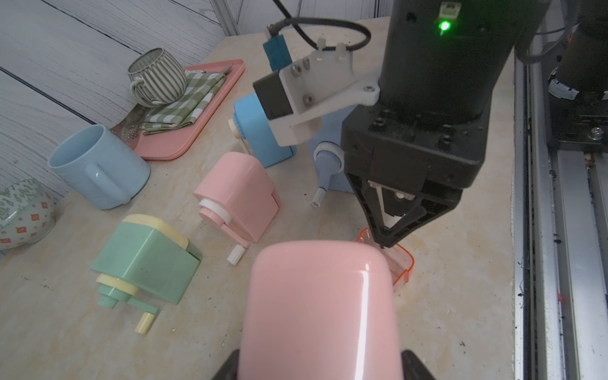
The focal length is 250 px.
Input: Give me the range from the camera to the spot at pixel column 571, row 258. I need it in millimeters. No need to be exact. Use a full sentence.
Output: The distance between the camera and the spot at pixel column 571, row 258 comes out to 198 millimeters.
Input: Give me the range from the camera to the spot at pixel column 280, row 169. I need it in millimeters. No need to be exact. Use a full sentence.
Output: The distance between the camera and the spot at pixel column 280, row 169 comes out to 359 millimeters.
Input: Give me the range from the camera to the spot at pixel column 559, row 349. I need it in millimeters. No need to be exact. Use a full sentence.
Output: The distance between the camera and the spot at pixel column 559, row 349 comes out to 164 millimeters.
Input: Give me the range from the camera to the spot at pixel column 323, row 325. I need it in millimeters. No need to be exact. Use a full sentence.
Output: The distance between the camera and the spot at pixel column 323, row 325 comes out to 72 millimeters.
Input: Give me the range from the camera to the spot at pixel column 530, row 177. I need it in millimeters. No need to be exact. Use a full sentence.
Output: The distance between the camera and the spot at pixel column 530, row 177 comes out to 257 millimeters.
